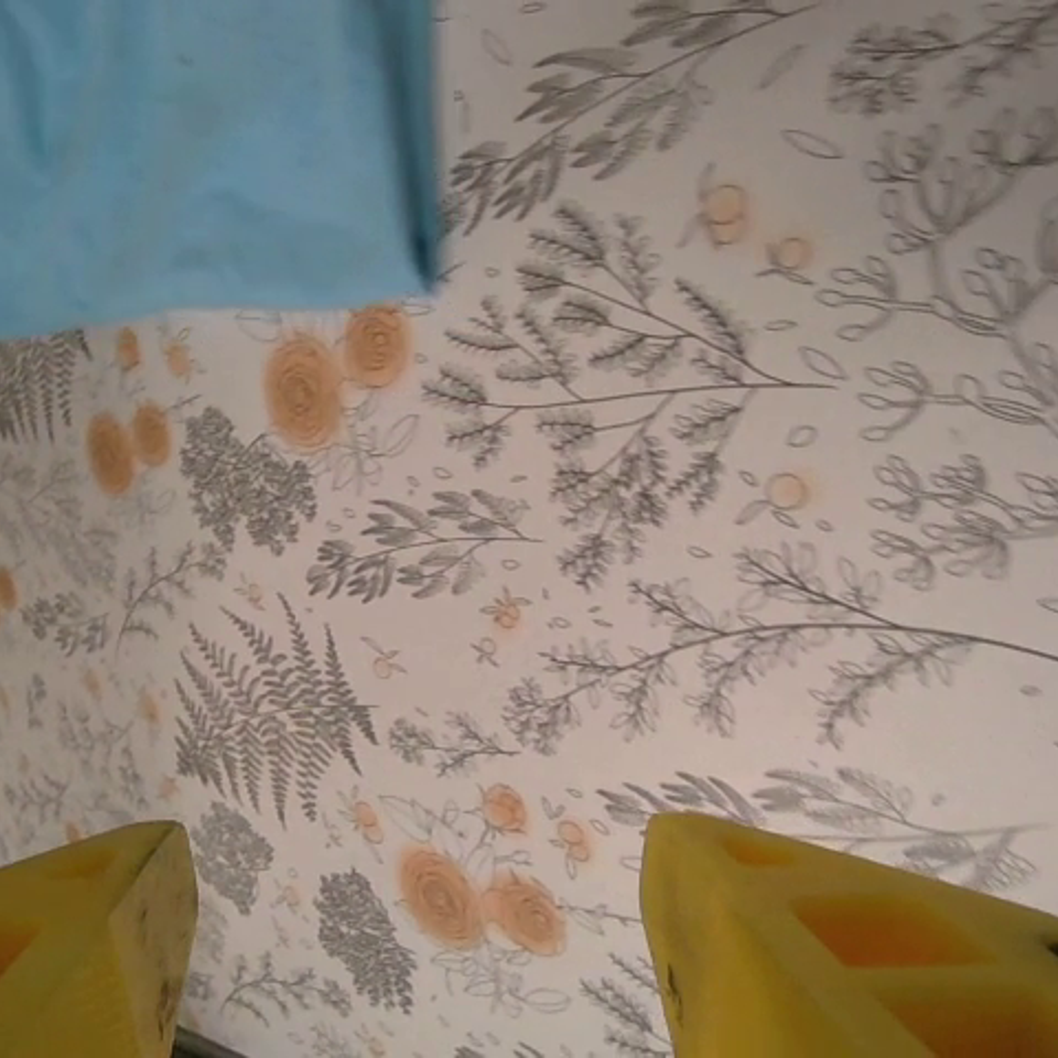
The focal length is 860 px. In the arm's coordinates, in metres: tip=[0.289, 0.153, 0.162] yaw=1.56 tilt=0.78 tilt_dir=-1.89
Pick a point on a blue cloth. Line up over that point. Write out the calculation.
Blue cloth: at (51, 164)
Going straight down, the gripper lands at: (850, 570)
Offset right in the picture ≈ -0.274 m
Offset up in the picture ≈ 0.121 m
Picture right, in the arm's axes = (cos(yaw), sin(yaw)) = (cos(1.56), sin(1.56)) = (0.011, 1.000)
Picture up, in the arm's axes = (-sin(yaw), cos(yaw)) = (-1.000, 0.011)
Move = offset right × picture right + offset up × picture up = -0.274 × (0.011, 1.000) + 0.121 × (-1.000, 0.011) = (-0.124, -0.273) m
New position = tip + move = (0.289, 0.153) + (-0.124, -0.273) = (0.165, -0.120) m
Length of the move = √((-0.124)² + (-0.273)²) = 0.300 m
Lined up already (within 0.02 m)? 0.300 ≥ 0.02, so no
